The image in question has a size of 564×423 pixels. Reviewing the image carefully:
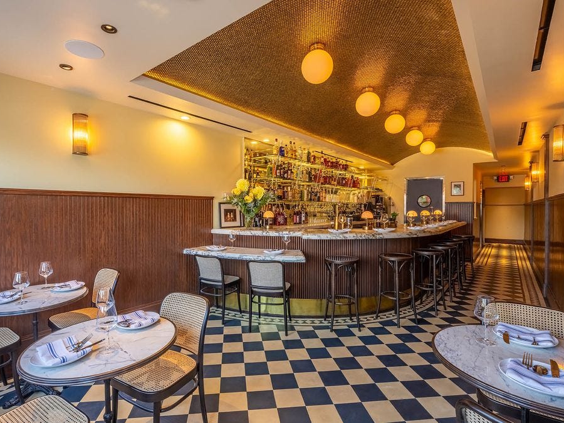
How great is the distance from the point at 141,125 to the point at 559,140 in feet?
19.2

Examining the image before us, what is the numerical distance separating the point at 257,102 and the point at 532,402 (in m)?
4.09

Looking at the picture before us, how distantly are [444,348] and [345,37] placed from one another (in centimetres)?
304

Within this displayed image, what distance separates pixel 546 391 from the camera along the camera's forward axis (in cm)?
128

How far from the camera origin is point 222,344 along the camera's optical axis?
3.42 metres

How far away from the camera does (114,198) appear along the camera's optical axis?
3701mm

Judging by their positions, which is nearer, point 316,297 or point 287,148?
point 316,297

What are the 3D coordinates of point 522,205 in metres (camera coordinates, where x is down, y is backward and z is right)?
(-0.28, -14.09, 10.36)

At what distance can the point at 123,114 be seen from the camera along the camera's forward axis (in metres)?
3.81

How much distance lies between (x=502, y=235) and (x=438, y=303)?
1201 cm

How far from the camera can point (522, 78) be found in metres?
3.44

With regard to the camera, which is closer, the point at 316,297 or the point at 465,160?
the point at 316,297

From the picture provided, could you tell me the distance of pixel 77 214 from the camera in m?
3.33

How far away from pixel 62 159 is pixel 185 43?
203cm

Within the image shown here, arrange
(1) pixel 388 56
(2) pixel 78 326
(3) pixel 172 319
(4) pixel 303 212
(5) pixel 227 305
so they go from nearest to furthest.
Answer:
(2) pixel 78 326, (3) pixel 172 319, (1) pixel 388 56, (5) pixel 227 305, (4) pixel 303 212

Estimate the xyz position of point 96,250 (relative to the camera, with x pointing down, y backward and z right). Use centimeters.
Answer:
(48, -351, -229)

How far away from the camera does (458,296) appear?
19.0 ft

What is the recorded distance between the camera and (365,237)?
4.23 m

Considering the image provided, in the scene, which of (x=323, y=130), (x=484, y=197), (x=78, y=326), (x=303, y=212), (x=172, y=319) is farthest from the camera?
(x=484, y=197)

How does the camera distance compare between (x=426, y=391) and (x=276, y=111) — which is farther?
(x=276, y=111)

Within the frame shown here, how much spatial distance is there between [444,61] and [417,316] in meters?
3.39

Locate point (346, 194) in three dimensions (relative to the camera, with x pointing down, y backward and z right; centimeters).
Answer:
(-51, -917, 185)

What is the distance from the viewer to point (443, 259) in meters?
5.75
